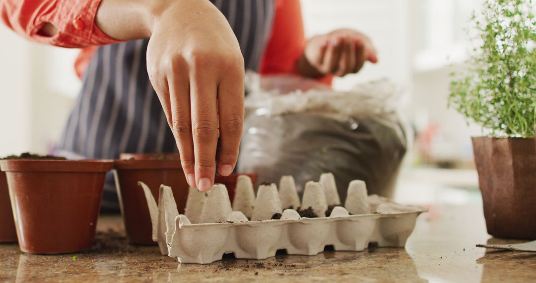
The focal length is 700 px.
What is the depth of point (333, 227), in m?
0.727
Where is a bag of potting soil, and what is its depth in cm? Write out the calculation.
Position in the image: (325, 134)
Edge pixels: (244, 128), (408, 139)
Size in pixels = sqrt((408 - 244)^2 + (139 - 128)^2) = 164 px
True size ≈ 22.6 cm
Distance = focal length * true size / size in pixels = 700 * 22.6 / 164 = 96.5 cm
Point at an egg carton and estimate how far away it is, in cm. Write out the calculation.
Position in the image: (276, 222)
Edge pixels: (154, 224), (424, 209)
Size in pixels = sqrt((424 - 154)^2 + (224 - 209)^2) = 270 px
True size ≈ 27.4 cm
Distance = focal length * true size / size in pixels = 700 * 27.4 / 270 = 71.0 cm
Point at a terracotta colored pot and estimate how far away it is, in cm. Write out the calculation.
Position in the image: (153, 179)
Edge pixels: (129, 242), (159, 154)
Size in pixels = sqrt((159 - 129)^2 + (242 - 154)^2) = 93 px
True size ≈ 9.9 cm
Distance = focal length * true size / size in pixels = 700 * 9.9 / 93 = 74.5 cm
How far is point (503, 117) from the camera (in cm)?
76.8
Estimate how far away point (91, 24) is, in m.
0.733
